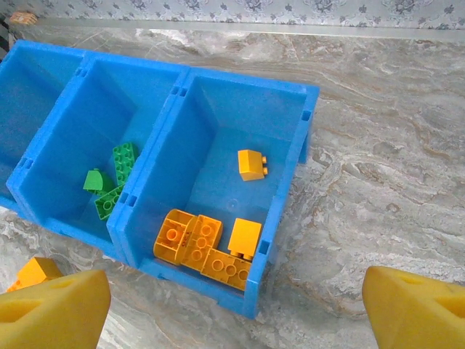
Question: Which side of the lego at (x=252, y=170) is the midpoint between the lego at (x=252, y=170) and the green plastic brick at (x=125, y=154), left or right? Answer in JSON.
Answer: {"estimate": "left"}

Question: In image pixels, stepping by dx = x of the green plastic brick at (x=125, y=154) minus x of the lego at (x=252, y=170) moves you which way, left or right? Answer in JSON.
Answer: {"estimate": "left"}

